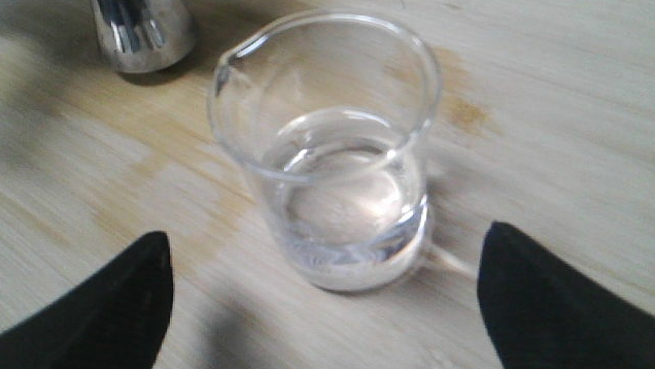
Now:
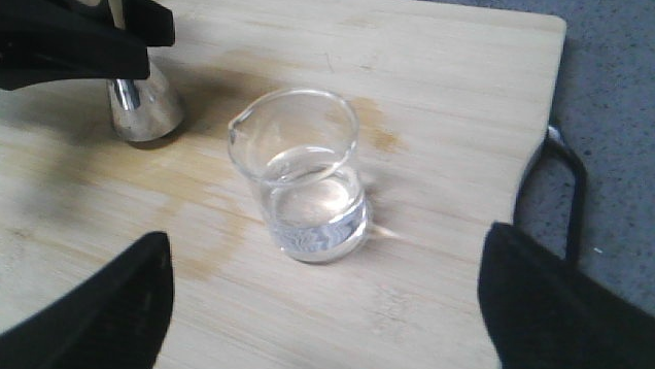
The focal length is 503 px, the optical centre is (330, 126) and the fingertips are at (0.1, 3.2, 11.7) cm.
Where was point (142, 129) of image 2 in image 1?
[133, 55]
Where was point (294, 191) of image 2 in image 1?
[315, 186]
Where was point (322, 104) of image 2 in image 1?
[382, 45]
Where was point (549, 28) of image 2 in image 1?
out of view
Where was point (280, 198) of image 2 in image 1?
[292, 194]
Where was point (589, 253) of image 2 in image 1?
out of view
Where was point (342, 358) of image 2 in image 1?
out of view
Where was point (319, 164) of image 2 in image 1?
[364, 140]
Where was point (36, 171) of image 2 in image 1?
[1, 90]
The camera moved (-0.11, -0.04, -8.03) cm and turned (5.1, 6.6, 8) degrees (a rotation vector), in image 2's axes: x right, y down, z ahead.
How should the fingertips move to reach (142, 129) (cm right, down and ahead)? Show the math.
Match in image 1: (133, 55)
Lens distortion: small
Without the rotation = (133, 55) rotated by (-5.1, -6.6, -8) degrees = (59, 131)
Disparity in x = 59 - 142 = -83 px
Pixels from centre = 59 - 330 = -271 px
Depth = (focal length * move right - pixels from centre * move ahead) / disparity = (503 * (-0.11) - (-271) * (-8.03)) / (-83) = (-55.33 - 2176.13) / (-83) = -2231.46 / (-83) = 26.9 cm
Right of the camera = (x - centre x) * depth / focal length = (142 - 330) * 26.9 / 503 = -10.1 cm
Down from the camera = (y - centre y) * depth / focal length = (129 - 126) * 26.9 / 503 = 0.2 cm
Offset = (right, down, depth) - fingertips = (-10.1, 0.2, 26.9) - (0.1, 3.2, 11.7) = (-10.2, -3.0, 15.2) cm
Between the fingers? no
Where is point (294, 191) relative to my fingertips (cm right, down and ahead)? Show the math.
Match in image 1: (315, 186)
Lens distortion: small
Without the rotation = (315, 186) rotated by (-5.1, -6.6, -8) degrees = (268, 238)
Disparity in y = 238 - 191 = 47 px
Pixels from centre = 238 - 126 = 112 px
Depth = (focal length * move down - pixels from centre * move ahead) / disparity = (503 * (-0.04) - 112 * (-8.03)) / 47 = (-20.12 - (-899.36)) / 47 = 879.24 / 47 = 18.7 cm
Right of the camera = (x - centre x) * depth / focal length = (294 - 330) * 18.7 / 503 = -1.3 cm
Down from the camera = (y - centre y) * depth / focal length = (191 - 126) * 18.7 / 503 = 2.4 cm
Offset = (right, down, depth) - fingertips = (-1.3, 2.4, 18.7) - (0.1, 3.2, 11.7) = (-1.4, -0.8, 7.0) cm
Between the fingers? no
